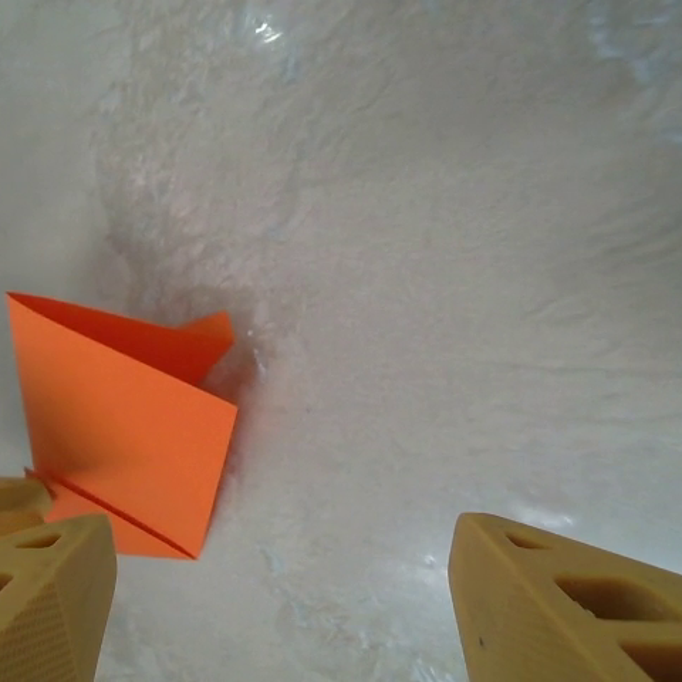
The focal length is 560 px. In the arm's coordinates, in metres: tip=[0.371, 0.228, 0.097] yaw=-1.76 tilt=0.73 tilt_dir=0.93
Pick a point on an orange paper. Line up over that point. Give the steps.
Orange paper: pixel (130, 441)
Going straight down, the gripper lands at: (469, 419)
Error right in the image: about -0.126 m
Error up in the image: about -0.029 m
Image right, in the arm's axes = (cos(yaw), sin(yaw)) = (cos(-1.76), sin(-1.76)) = (-0.188, -0.982)
Image up, in the arm's axes = (-sin(yaw), cos(yaw)) = (0.982, -0.188)
Move = error right * image right + error up * image up = -0.126 * (-0.188, -0.982) + (-0.029) * (0.982, -0.188) = (-0.005, 0.129) m
Target = tip + move = (0.371, 0.228) + (-0.005, 0.129) = (0.366, 0.357) m
Distance to move = sqrt((-0.005)^2 + 0.129^2) = 0.129 m
Already lined up (within 0.02 m)? 0.129 >= 0.02, so no
